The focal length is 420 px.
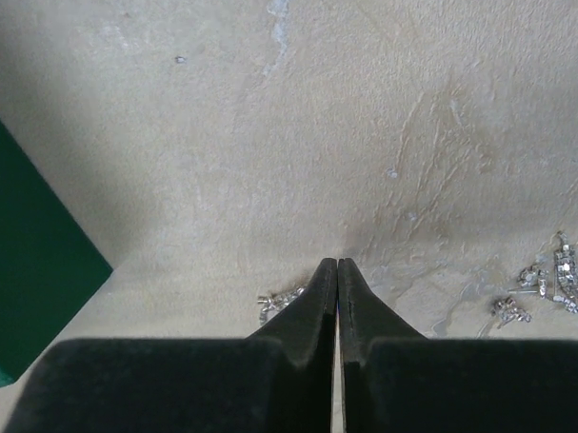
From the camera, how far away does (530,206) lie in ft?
0.468

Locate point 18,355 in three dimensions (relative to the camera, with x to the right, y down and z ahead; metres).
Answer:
(-0.082, 0.043, 0.136)

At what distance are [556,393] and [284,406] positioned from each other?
2.4cm

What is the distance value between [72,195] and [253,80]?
0.085 metres

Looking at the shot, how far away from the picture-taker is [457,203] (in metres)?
0.147

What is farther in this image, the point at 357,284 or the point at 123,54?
the point at 123,54

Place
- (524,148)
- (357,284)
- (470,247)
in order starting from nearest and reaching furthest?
(357,284), (524,148), (470,247)

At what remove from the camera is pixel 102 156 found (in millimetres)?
159

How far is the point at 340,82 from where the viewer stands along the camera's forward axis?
0.440 ft

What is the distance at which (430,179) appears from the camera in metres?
0.144

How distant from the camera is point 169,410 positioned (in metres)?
0.032

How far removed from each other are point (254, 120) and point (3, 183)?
8.7cm

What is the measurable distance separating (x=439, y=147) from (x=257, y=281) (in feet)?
0.296

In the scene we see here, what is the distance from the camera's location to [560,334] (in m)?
0.167

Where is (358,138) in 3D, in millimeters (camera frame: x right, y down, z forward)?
(24, -27, 141)

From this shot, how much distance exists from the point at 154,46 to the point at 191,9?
0.017 m

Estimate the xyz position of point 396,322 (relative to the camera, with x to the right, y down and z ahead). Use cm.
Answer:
(2.3, 2.2, 8.5)

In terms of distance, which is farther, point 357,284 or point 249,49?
point 249,49

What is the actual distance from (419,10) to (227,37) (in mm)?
60

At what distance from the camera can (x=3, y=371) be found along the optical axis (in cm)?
13.0

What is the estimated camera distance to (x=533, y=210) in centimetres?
14.3

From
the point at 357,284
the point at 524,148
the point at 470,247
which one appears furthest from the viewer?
the point at 470,247

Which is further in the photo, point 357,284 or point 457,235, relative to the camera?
point 457,235
